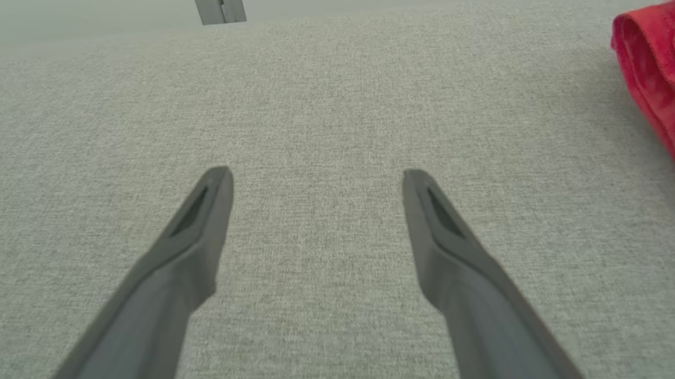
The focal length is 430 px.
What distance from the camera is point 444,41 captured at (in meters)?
0.306

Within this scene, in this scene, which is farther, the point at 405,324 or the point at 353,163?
the point at 353,163

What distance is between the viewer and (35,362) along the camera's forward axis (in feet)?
0.533

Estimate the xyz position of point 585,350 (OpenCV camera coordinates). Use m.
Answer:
(0.083, 0.054, 0.155)

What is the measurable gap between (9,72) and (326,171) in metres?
0.328

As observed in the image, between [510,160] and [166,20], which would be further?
[166,20]

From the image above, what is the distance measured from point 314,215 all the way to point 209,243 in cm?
11.6

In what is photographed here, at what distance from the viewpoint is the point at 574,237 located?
0.185 metres

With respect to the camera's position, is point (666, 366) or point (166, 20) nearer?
point (666, 366)

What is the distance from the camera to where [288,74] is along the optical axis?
286 mm

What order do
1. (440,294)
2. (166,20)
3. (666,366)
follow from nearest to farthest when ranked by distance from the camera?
(440,294) → (666,366) → (166,20)

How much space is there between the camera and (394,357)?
6.17 inches

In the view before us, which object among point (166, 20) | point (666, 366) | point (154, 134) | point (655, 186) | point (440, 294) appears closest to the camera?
point (440, 294)

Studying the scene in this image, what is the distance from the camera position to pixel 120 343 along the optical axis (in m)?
0.062

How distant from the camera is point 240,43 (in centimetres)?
33.6

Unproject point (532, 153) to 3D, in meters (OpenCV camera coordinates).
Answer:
(0.096, -0.018, 0.219)

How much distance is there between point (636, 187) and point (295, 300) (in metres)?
0.160

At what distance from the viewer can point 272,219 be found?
19.8 cm

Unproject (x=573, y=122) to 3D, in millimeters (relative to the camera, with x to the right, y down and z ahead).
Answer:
(125, -36, 233)

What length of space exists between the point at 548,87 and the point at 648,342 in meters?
0.151

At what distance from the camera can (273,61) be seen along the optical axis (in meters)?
0.304

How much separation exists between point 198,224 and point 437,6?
355 mm

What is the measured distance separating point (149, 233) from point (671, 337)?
0.209m
